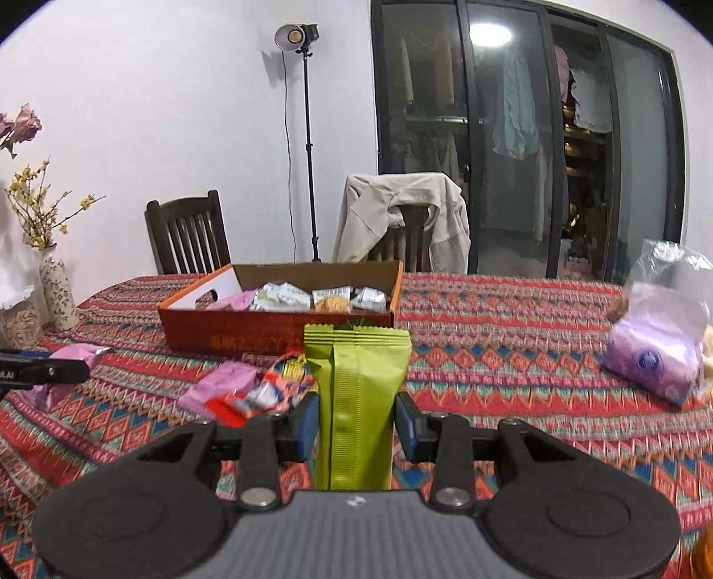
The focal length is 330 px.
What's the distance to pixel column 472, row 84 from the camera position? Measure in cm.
151.8 cm
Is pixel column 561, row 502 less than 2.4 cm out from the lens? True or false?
false
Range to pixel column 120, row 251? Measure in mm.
788 mm
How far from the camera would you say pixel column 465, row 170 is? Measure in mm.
1812 mm
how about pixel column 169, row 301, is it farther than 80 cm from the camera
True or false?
false
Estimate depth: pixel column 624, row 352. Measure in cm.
29.7 cm
